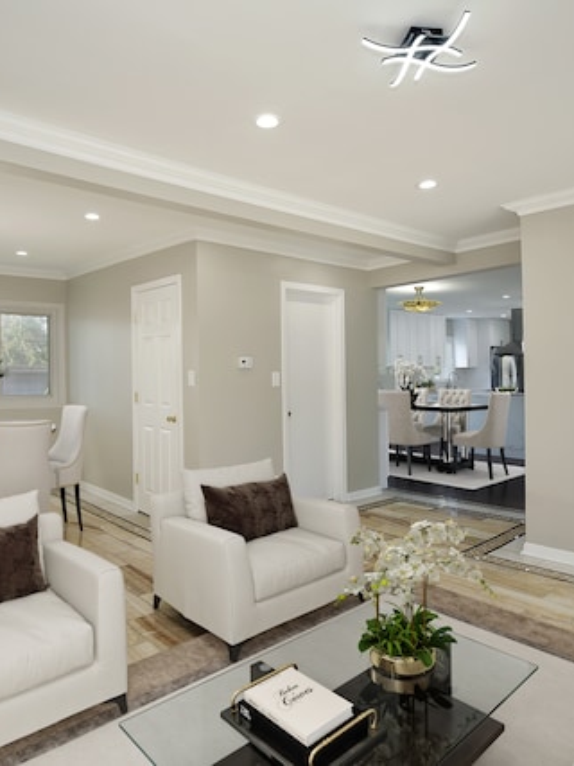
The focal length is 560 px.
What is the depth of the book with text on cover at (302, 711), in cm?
153.0
